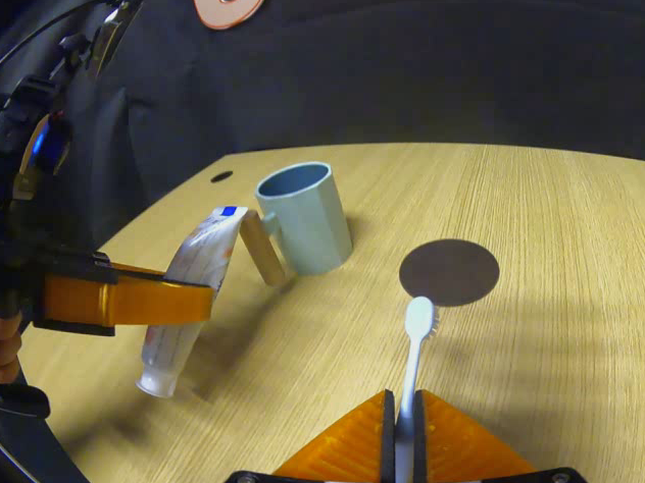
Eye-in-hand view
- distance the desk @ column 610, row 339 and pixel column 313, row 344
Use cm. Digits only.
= 24.9
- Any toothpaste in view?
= Yes.
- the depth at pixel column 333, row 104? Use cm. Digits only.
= 62.4
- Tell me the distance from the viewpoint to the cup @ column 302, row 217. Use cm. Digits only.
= 29.1
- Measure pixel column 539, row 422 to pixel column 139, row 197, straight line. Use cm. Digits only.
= 98.0
